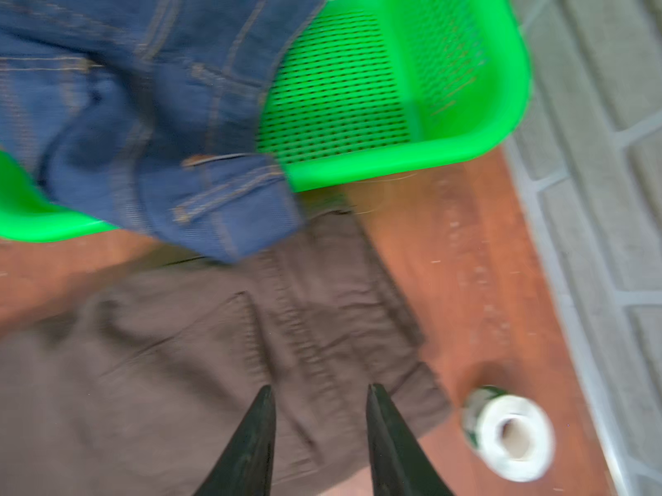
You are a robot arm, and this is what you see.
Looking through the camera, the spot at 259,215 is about 0.149 meters away.
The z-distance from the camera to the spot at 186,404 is 0.223 meters.
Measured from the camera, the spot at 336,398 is 0.228 meters away.
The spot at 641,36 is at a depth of 0.199 meters.
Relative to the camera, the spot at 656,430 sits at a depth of 0.245 meters.
